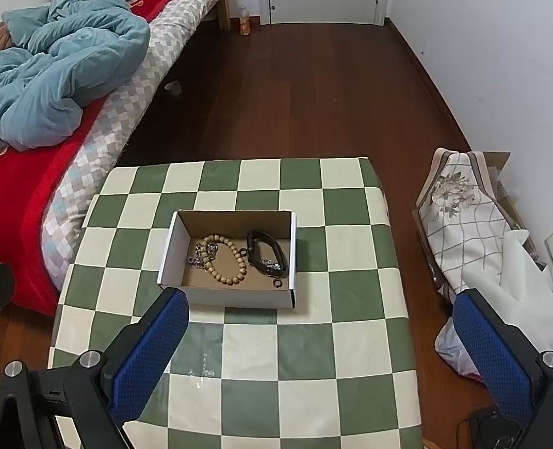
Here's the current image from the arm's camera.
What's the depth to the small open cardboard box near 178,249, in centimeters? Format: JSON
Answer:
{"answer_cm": 46.4}
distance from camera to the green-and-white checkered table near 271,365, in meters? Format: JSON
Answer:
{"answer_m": 0.397}
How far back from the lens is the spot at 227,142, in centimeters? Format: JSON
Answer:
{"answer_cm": 129.9}
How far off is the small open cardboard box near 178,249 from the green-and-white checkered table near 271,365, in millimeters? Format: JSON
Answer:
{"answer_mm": 213}
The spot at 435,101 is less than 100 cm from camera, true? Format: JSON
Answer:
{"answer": false}
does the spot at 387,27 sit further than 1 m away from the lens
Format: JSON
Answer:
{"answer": true}
